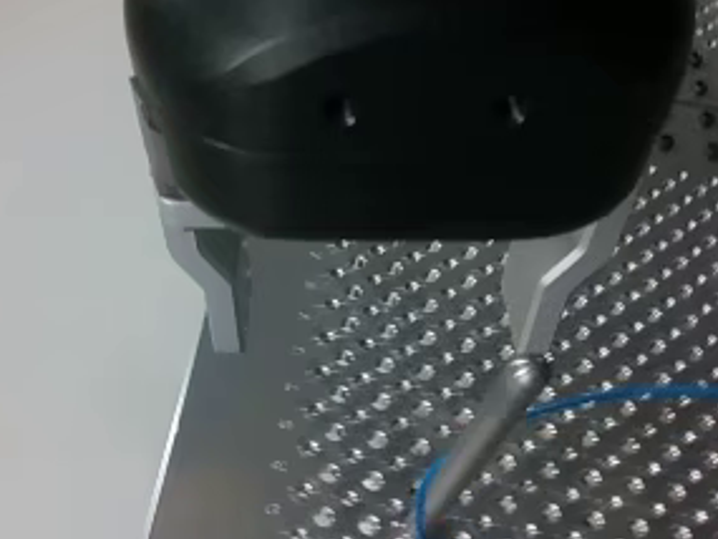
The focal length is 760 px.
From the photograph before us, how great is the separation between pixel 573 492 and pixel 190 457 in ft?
0.58

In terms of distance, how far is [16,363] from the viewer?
1.148 ft

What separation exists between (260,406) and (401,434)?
0.07 metres

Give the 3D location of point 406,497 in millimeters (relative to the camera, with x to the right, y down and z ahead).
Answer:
(21, 102, 340)

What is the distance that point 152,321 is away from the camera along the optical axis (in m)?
0.37

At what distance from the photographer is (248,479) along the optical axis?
33.4 centimetres

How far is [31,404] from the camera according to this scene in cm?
34.0

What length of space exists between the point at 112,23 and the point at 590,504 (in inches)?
15.66

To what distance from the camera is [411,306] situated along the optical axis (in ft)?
1.31

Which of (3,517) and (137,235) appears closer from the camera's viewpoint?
(3,517)

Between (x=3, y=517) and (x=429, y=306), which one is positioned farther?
(x=429, y=306)

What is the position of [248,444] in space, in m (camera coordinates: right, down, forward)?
(-0.050, 0.080, 0.343)

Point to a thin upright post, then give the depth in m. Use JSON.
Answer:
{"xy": [482, 431], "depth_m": 0.229}

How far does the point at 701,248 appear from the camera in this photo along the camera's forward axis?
455 mm

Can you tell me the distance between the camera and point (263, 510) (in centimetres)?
32.7

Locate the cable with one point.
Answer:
[651,394]

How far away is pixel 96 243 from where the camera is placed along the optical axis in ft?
1.29

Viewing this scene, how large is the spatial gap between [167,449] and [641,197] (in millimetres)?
313
